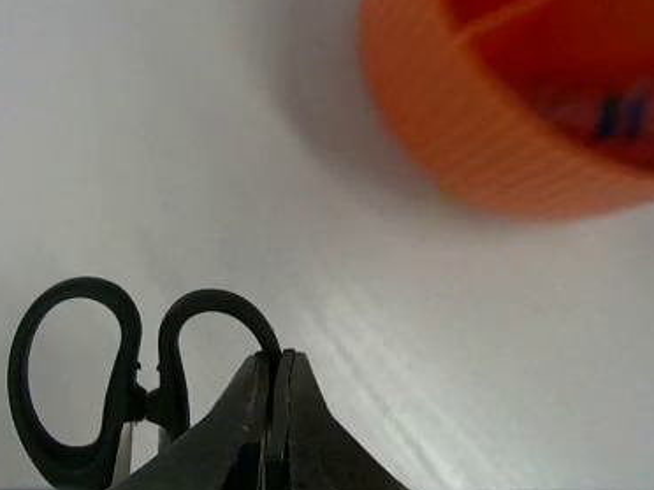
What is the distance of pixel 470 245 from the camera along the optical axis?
28.7cm

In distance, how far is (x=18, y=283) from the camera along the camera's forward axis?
24.5 centimetres

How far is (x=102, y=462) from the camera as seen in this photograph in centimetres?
13.8

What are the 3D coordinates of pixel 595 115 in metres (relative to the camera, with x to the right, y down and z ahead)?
(0.080, -0.039, 0.213)

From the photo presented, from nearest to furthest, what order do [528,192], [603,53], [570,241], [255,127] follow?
[603,53], [528,192], [255,127], [570,241]

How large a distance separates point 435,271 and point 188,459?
0.205 metres

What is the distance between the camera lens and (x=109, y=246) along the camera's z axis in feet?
0.836

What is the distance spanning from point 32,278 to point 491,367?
18.0 cm

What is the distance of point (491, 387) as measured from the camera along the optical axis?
27.9 centimetres

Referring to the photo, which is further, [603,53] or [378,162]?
[378,162]

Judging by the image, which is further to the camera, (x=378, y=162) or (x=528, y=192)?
(x=378, y=162)

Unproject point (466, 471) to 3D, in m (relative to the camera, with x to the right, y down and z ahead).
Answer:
(0.055, 0.089, 0.270)

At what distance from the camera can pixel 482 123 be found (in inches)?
7.86

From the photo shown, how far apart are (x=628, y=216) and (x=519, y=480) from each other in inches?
4.86

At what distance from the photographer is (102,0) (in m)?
0.270

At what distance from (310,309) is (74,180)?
0.101 m

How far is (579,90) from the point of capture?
0.707ft

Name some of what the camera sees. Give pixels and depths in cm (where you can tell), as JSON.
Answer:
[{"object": "tub", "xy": [510, 118], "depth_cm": 19.4}, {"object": "handles", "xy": [97, 373]}]
